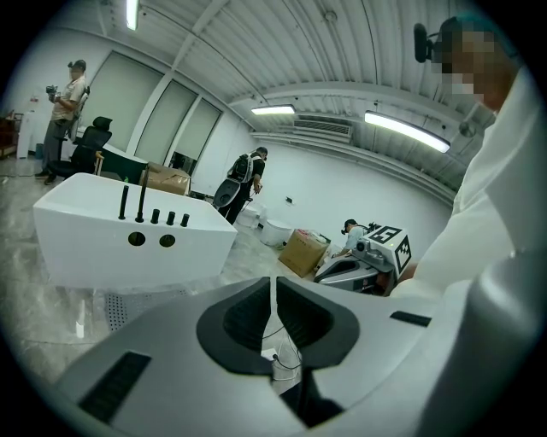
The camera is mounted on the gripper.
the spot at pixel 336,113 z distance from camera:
1.80 m
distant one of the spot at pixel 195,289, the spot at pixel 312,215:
the spot at pixel 312,215
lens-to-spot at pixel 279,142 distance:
3.52 m
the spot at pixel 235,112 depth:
2.92 m
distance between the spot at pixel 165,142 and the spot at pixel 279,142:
3.06 m
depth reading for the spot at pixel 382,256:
0.18 m
